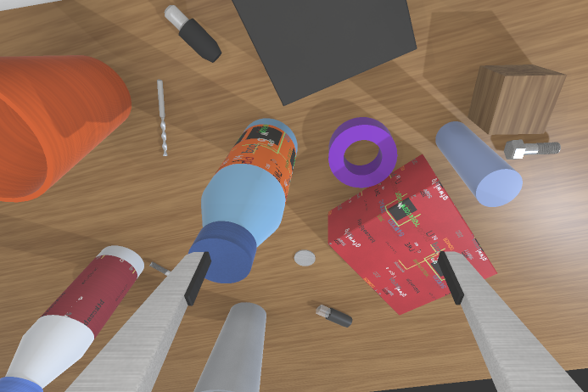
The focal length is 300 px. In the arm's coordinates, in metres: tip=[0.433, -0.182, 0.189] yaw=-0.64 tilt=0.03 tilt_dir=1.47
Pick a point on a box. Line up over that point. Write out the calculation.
Box: at (404, 237)
Going straight down, the gripper lands at: (328, 105)
Error right in the image ≈ 0.066 m
Error up in the image ≈ -0.095 m
Image right, in the arm's axes = (cos(yaw), sin(yaw)) = (cos(-0.64), sin(-0.64)) = (0.802, -0.597)
Image up, in the arm's axes = (-sin(yaw), cos(yaw)) = (0.597, 0.802)
Move = error right × image right + error up × image up = 0.066 × (0.802, -0.597) + (-0.095) × (0.597, 0.802) = (-0.004, -0.116) m
Target = tip + move = (0.433, -0.182) + (-0.004, -0.116) = (0.429, -0.298) m
Distance to move = √((-0.004)² + (-0.116)²) = 0.116 m
Lined up before the move (within 0.02 m)? 0.116 ≥ 0.02, so no
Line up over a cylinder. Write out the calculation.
Cylinder: at (478, 165)
Going straight down, the gripper lands at: (328, 105)
Error right in the image ≈ 0.097 m
Error up in the image ≈ -0.016 m
Image right, in the arm's axes = (cos(yaw), sin(yaw)) = (cos(-0.64), sin(-0.64)) = (0.802, -0.597)
Image up, in the arm's axes = (-sin(yaw), cos(yaw)) = (0.597, 0.802)
Move = error right × image right + error up × image up = 0.097 × (0.802, -0.597) + (-0.016) × (0.597, 0.802) = (0.068, -0.071) m
Target = tip + move = (0.433, -0.182) + (0.068, -0.071) = (0.501, -0.253) m
Distance to move = √(0.068² + (-0.071)²) = 0.098 m
Lined up before the move (within 0.02 m)? 0.098 ≥ 0.02, so no
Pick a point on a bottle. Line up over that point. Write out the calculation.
Bottle: at (246, 199)
Going straight down, the gripper lands at: (328, 105)
Error right in the image ≈ -0.043 m
Error up in the image ≈ -0.018 m
Image right, in the arm's axes = (cos(yaw), sin(yaw)) = (cos(-0.64), sin(-0.64)) = (0.802, -0.597)
Image up, in the arm's axes = (-sin(yaw), cos(yaw)) = (0.597, 0.802)
Move = error right × image right + error up × image up = -0.043 × (0.802, -0.597) + (-0.018) × (0.597, 0.802) = (-0.045, 0.011) m
Target = tip + move = (0.433, -0.182) + (-0.045, 0.011) = (0.388, -0.171) m
Distance to move = √((-0.045)² + 0.011²) = 0.046 m
Lined up before the move (within 0.02 m)? 0.046 ≥ 0.02, so no
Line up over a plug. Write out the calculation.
Plug: at (193, 34)
Going straight down, the gripper lands at: (328, 105)
Error right in the image ≈ -0.090 m
Error up in the image ≈ 0.051 m
Image right, in the arm's axes = (cos(yaw), sin(yaw)) = (cos(-0.64), sin(-0.64)) = (0.802, -0.597)
Image up, in the arm's axes = (-sin(yaw), cos(yaw)) = (0.597, 0.802)
Move = error right × image right + error up × image up = -0.090 × (0.802, -0.597) + 0.051 × (0.597, 0.802) = (-0.042, 0.095) m
Target = tip + move = (0.433, -0.182) + (-0.042, 0.095) = (0.391, -0.087) m
Distance to move = √((-0.042)² + 0.095²) = 0.104 m
Lined up before the move (within 0.02 m)? 0.104 ≥ 0.02, so no
